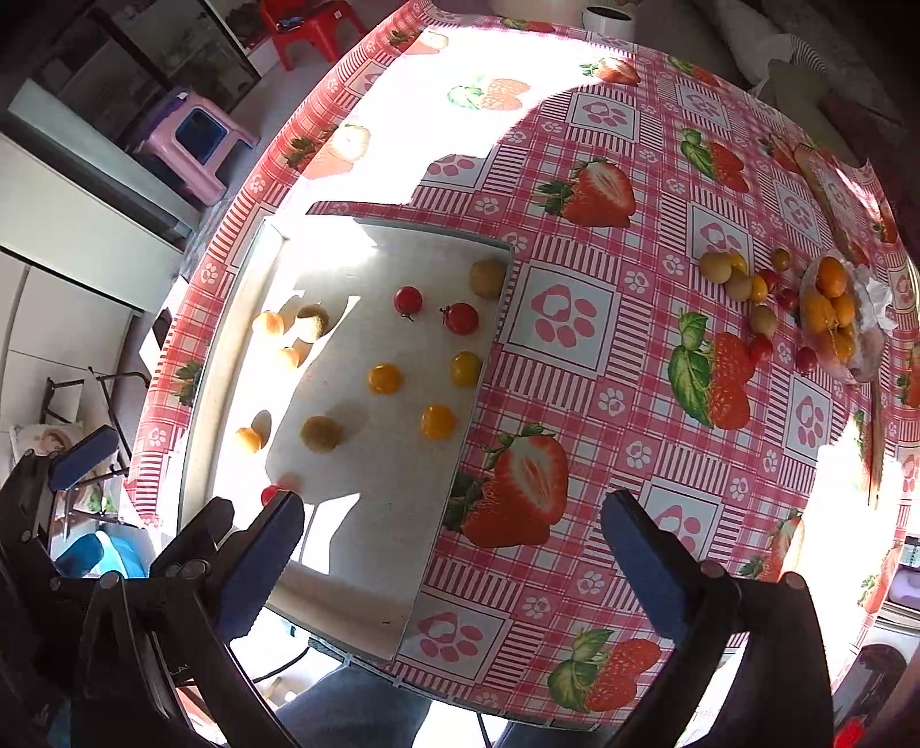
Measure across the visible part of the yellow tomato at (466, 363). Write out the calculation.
Actual size: about 2.2 cm
Endpoints: (461, 386), (469, 351)
Size in the image = sqrt((469 - 461)^2 + (386 - 351)^2) = 36 px
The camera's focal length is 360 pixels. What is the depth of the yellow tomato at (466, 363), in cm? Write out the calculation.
Depth = focal length * actual size / size in the image = 360 * 2.2 / 36 = 22.0 cm
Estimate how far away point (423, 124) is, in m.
0.28
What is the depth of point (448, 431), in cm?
22.0
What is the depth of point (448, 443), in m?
0.23
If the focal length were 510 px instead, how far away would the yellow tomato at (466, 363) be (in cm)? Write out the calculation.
Depth = focal length * actual size / size in the image = 510 * 2.2 / 36 = 31.2 cm
